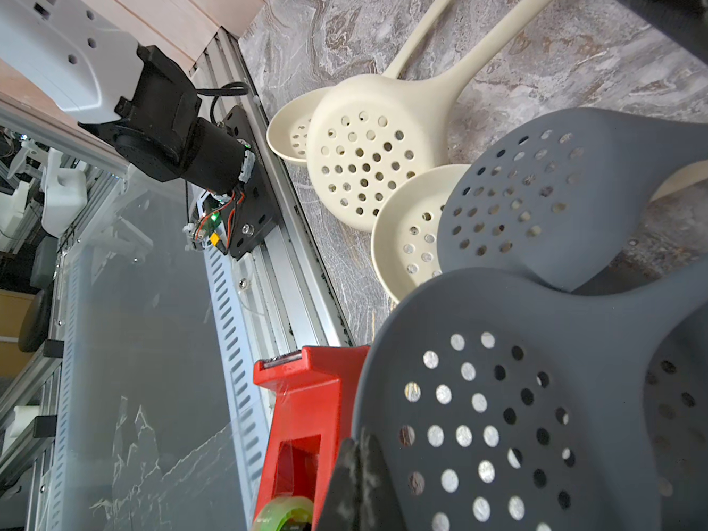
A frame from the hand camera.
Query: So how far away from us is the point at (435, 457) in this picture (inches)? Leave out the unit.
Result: 4.2
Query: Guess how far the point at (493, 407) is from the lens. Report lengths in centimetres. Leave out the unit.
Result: 11.5
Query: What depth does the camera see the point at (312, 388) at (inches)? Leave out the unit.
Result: 8.7
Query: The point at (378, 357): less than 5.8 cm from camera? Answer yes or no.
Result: No
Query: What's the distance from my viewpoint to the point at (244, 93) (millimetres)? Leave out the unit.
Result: 447
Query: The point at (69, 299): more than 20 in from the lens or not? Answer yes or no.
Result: Yes
